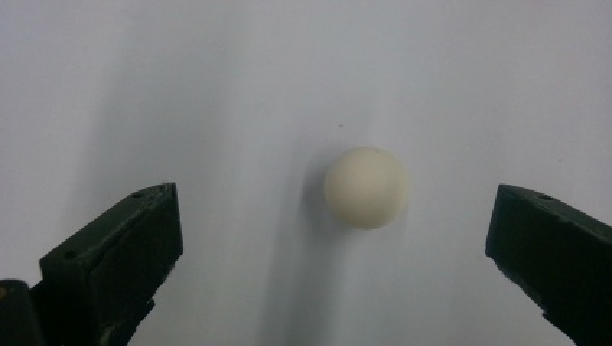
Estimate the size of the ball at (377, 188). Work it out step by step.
True span ≈ 4.1 cm
Opposite edges: (324, 188), (407, 188)
Span in the image = 407 - 324 = 83 px
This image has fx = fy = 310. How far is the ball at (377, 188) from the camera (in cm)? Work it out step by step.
Distance from the camera = focal length * true span / span in the image = 310 * 4.1 / 83 = 15.3 cm
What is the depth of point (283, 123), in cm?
18.5
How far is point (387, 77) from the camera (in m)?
0.188
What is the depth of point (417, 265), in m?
0.174
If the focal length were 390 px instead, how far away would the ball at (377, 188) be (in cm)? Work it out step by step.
Distance from the camera = focal length * true span / span in the image = 390 * 4.1 / 83 = 19.3 cm
